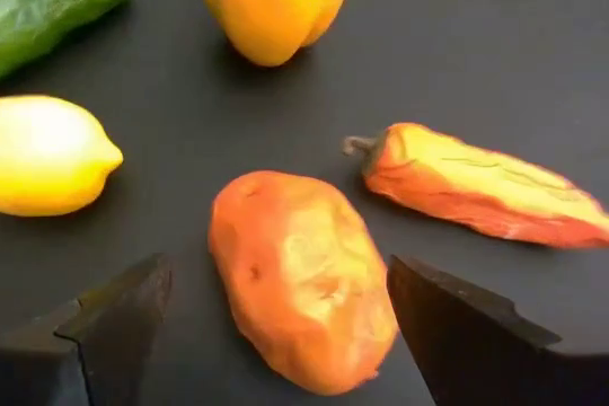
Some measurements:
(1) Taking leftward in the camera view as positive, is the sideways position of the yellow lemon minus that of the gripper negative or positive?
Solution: Positive
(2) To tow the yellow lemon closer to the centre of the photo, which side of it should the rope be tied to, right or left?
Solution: Right
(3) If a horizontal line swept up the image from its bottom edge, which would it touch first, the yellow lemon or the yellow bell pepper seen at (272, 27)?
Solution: The yellow lemon
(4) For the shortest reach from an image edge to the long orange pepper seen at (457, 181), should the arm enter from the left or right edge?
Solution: Right
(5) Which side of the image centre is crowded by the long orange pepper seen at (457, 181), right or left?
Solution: Right
